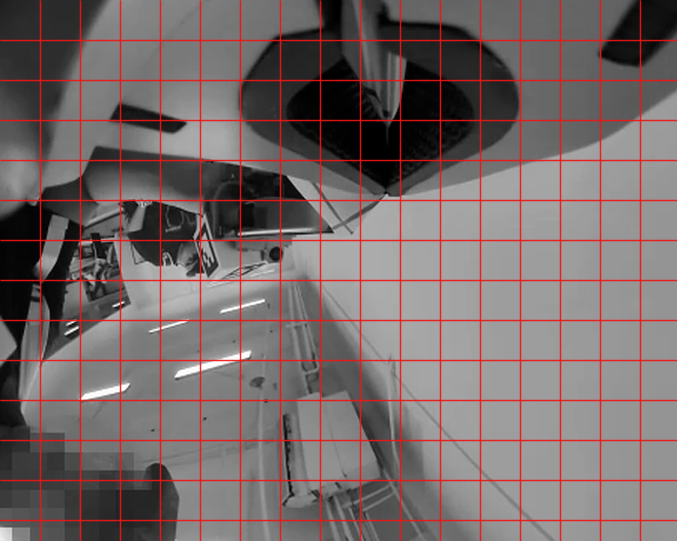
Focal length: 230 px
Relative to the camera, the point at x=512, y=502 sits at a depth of 37cm.
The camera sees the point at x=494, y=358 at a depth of 48cm.
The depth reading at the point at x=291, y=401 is 295cm.
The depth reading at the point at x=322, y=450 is 141cm.
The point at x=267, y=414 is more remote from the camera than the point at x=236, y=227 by 253cm.
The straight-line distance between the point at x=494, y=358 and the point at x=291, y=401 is 317cm.
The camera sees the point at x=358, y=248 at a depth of 140cm.
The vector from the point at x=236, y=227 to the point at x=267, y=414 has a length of 334cm.
